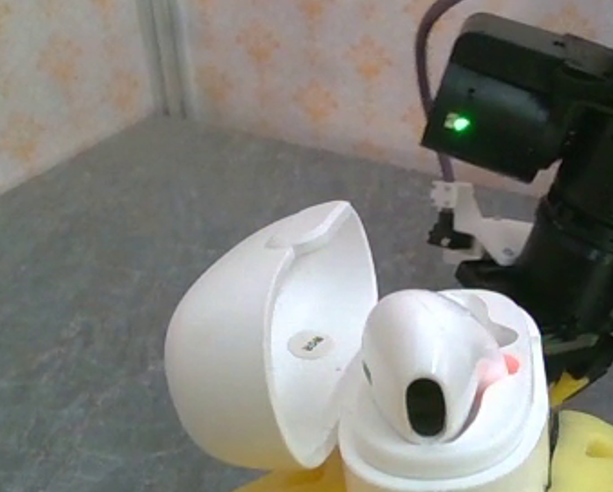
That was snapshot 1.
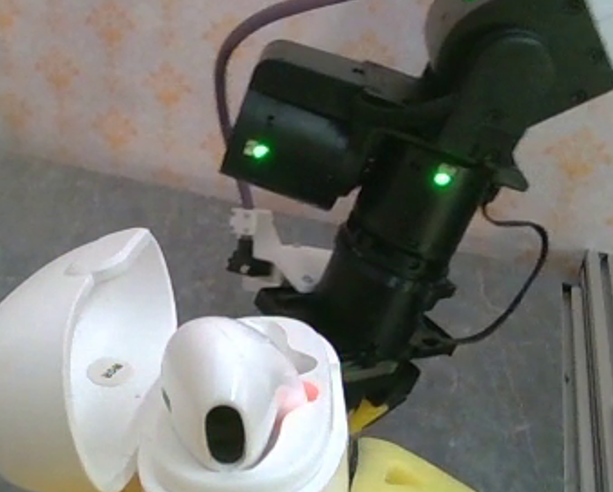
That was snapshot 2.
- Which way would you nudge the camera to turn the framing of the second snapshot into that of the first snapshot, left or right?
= left
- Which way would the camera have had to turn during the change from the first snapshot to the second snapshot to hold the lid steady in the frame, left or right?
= left
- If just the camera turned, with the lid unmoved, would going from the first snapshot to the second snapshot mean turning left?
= no
